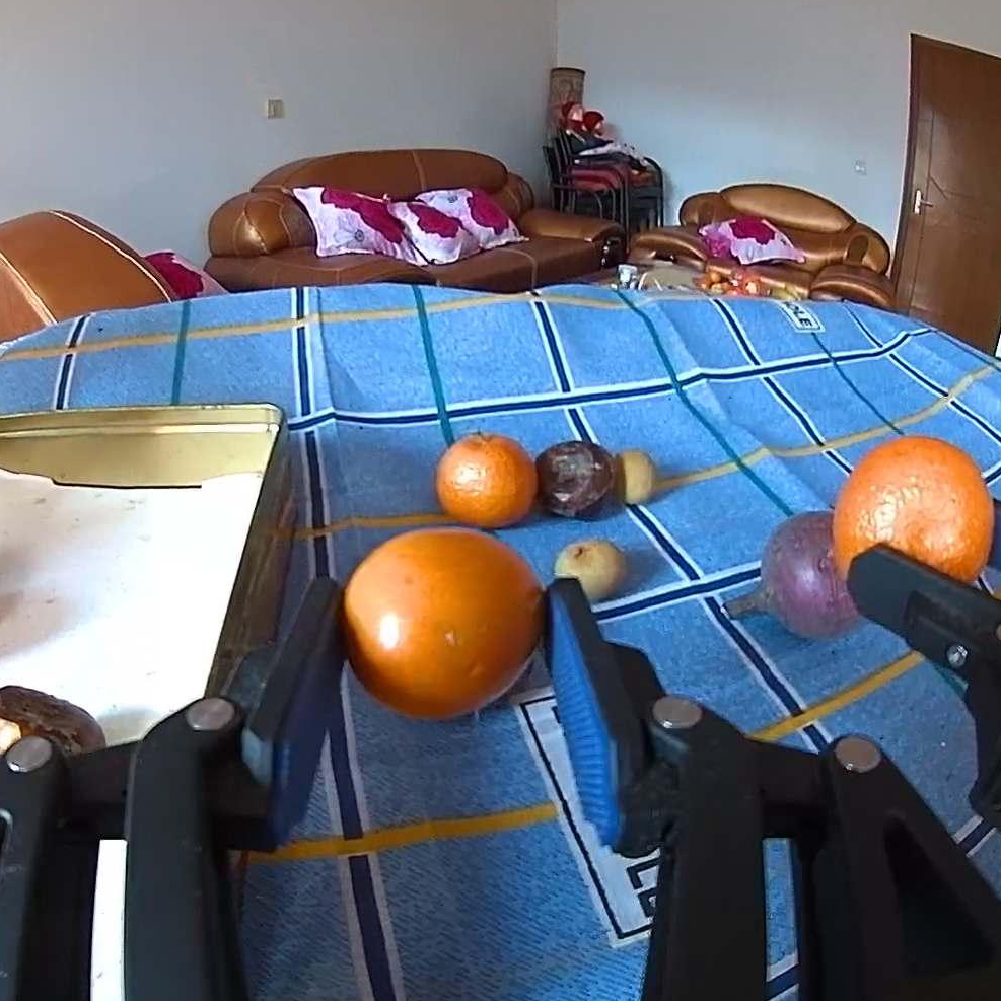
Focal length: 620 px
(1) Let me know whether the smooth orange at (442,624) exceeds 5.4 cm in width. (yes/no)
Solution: no
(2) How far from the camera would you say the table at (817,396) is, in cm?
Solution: 38.2 cm
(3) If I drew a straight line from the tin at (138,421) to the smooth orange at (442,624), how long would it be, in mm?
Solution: 241 mm
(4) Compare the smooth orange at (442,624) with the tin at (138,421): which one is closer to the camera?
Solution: the smooth orange
